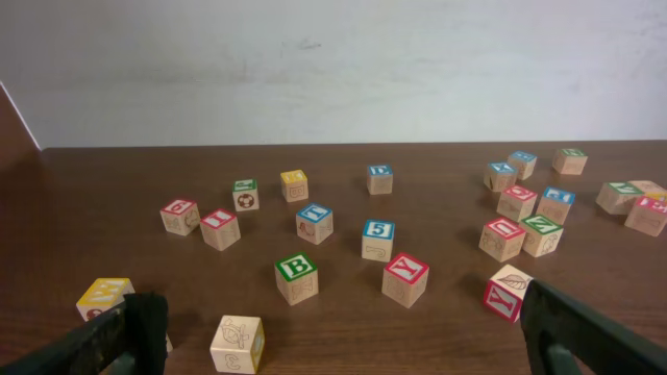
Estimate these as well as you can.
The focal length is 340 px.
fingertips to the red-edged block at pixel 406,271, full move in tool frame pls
It's 6.5 cm to the right, 12.5 cm down and 16.5 cm forward in the gripper's frame.
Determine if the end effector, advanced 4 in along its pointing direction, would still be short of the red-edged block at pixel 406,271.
Yes
